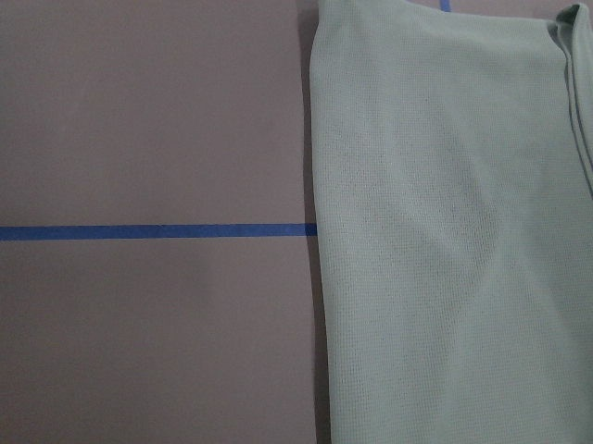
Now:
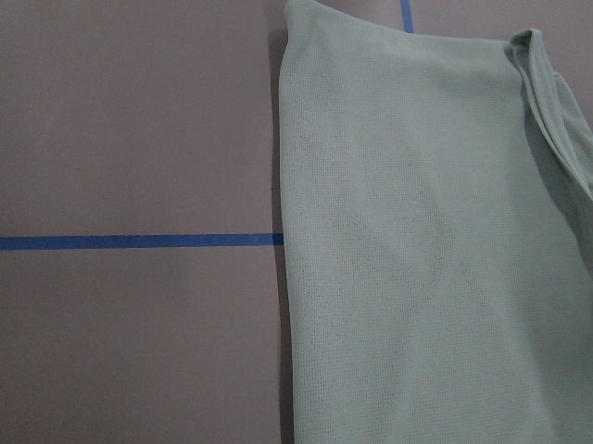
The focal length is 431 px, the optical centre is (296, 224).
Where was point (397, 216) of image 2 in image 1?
[437, 206]
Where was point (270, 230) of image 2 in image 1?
[302, 220]
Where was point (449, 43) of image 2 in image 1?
[489, 23]
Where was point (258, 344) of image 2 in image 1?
[292, 340]
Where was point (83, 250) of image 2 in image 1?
[110, 240]
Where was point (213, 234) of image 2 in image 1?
[244, 224]
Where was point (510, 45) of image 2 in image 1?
[554, 23]
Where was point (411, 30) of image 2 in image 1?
[448, 8]
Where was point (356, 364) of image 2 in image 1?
[395, 362]
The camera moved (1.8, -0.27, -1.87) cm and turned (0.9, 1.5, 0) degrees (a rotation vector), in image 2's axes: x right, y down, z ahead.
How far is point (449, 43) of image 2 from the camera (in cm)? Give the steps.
Match in image 1: (489, 23)
Lens distortion: small
Without the rotation = (489, 23) rotated by (-0.9, -1.5, 0) degrees = (474, 33)
Parallax in x = 474 − 449 = 25 px
Pixels from centre = 474 − 296 = 178 px
Depth = (focal length × move right − pixels from centre × move ahead) ÷ parallax = (431 × 1.8 − 178 × (-1.87)) ÷ 25 = (775.8 − (-332.86)) ÷ 25 = 1108.66 ÷ 25 = 44.3 cm
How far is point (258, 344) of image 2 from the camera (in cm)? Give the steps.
Match in image 1: (292, 340)
Lens distortion: small
Without the rotation = (292, 340) rotated by (-0.9, -1.5, 0) degrees = (281, 347)
Parallax in x = 281 − 258 = 23 px
Pixels from centre = 281 − 296 = -15 px
Depth = (focal length × move right − pixels from centre × move ahead) ÷ parallax = (431 × 1.8 − (-15) × (-1.87)) ÷ 23 = (775.8 − 28.05) ÷ 23 = 747.75 ÷ 23 = 32.5 cm
